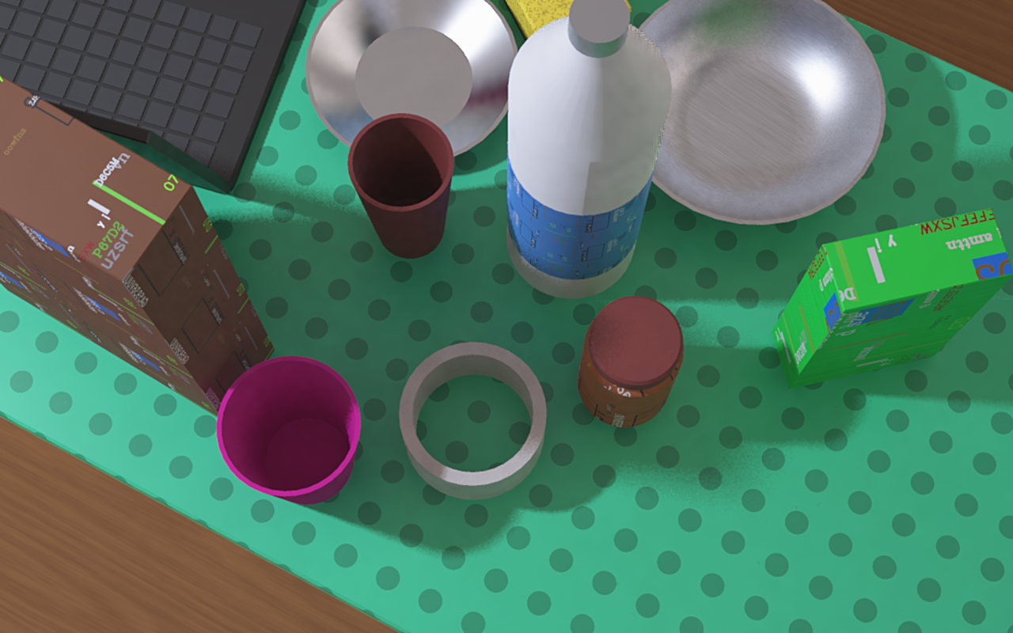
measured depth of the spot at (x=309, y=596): 1881 mm.
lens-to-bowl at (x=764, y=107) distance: 1068 mm.
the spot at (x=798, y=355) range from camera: 967 mm.
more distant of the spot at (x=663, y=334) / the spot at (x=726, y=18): The spot at (x=726, y=18).
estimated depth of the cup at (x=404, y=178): 1019 mm.
